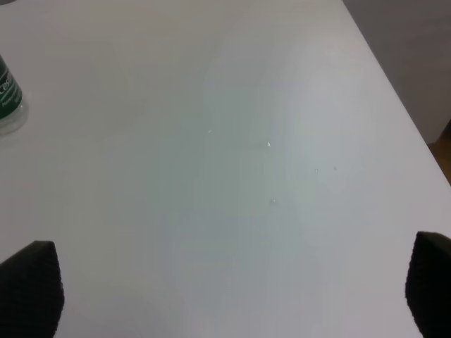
Euclidean distance to the bottle seen at (13, 103) from fingertips - 0.41 m
